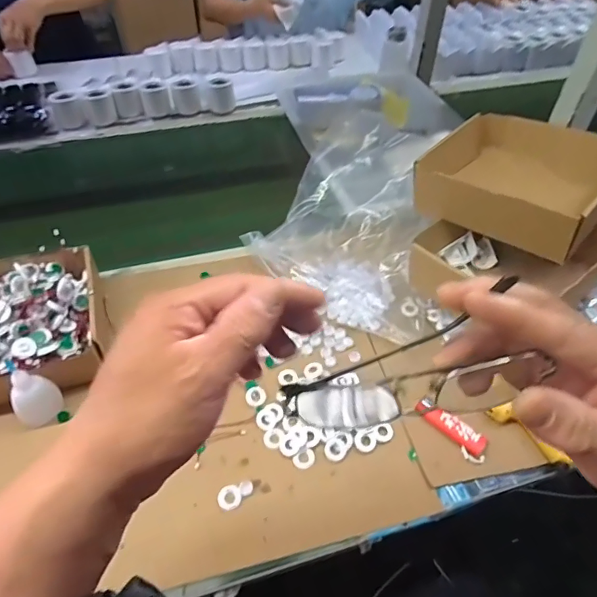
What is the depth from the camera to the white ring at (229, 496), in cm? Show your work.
Edge pixels: (229, 484), (229, 510)
True span across the line of sight ≈ 2.7 cm
Span in pixels = 510 - 484 = 26 px
Focal length ≈ 460 px
Depth = focal length * true span / span in pixels = 460 * 2.7 / 26 = 47.8 cm
